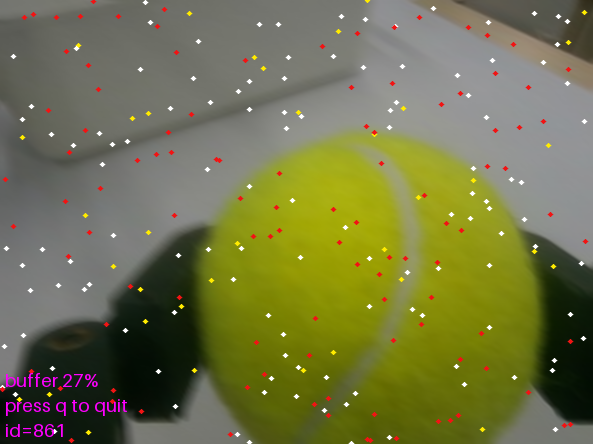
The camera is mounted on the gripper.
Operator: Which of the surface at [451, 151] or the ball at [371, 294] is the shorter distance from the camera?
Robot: ball at [371, 294]
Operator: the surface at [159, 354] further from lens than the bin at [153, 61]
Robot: no
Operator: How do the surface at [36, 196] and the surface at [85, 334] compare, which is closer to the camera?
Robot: surface at [85, 334]
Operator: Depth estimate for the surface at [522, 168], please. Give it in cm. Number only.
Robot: 27.7
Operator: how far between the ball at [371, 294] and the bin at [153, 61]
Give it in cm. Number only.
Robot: 25.5
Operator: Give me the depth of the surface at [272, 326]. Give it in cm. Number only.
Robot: 6.1
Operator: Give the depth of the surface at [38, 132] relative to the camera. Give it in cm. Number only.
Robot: 26.2
